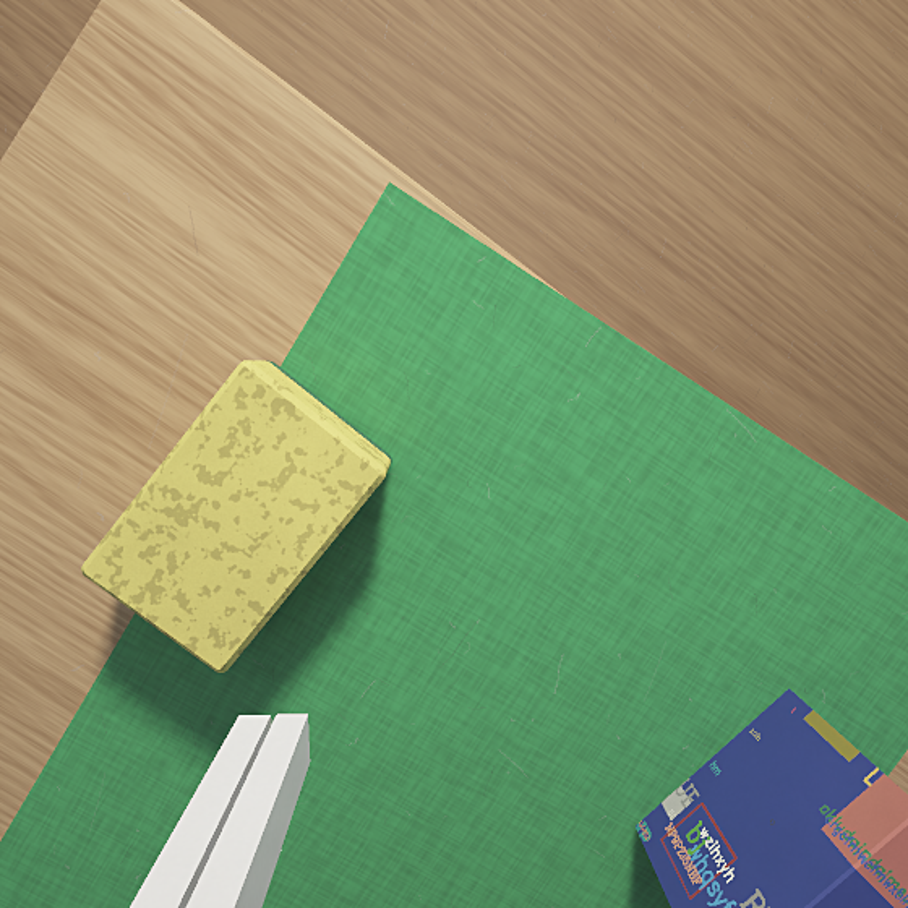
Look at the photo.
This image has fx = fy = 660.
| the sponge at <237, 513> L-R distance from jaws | left: 0.035 metres |
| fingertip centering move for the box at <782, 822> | right: 0.140 metres; down: 0.084 metres |
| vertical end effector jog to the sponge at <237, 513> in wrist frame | up: 0.018 metres |
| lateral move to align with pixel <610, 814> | right: 0.095 metres |
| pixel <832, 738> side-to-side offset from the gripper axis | right: 0.162 metres |
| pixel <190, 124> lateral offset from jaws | left: 0.056 metres |
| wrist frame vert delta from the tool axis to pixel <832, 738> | down: 0.063 metres |
